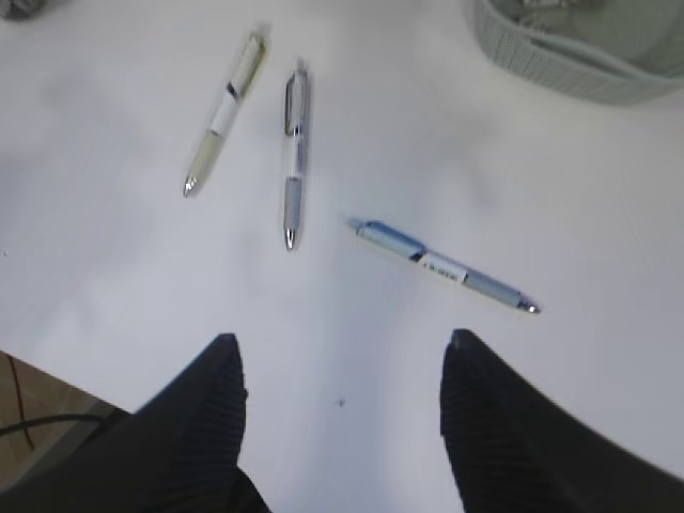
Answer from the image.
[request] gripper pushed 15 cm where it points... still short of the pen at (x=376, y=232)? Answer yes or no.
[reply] yes
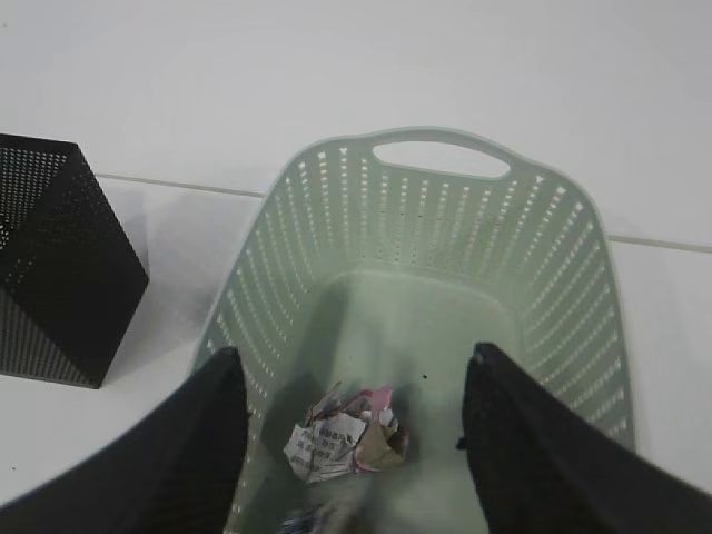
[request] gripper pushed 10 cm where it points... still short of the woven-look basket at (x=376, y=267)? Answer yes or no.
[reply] yes
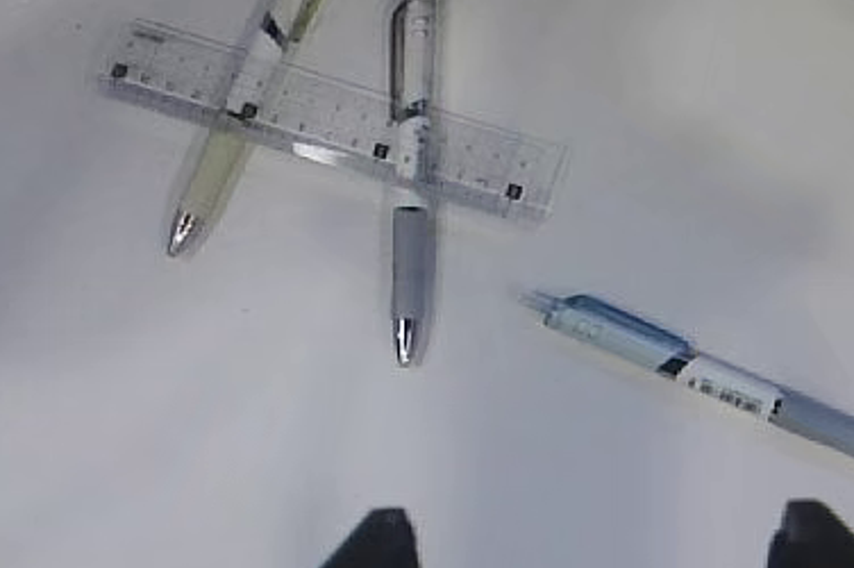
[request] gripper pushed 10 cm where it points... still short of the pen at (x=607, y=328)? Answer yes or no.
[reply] yes
